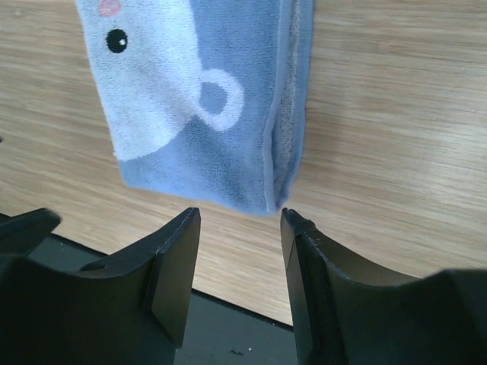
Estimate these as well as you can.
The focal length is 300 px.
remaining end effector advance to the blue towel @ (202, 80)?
The remaining forward travel before the fingers are even with the blue towel @ (202, 80) is 3.1 in.
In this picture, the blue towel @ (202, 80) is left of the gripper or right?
Relative to the gripper, the blue towel @ (202, 80) is on the left.
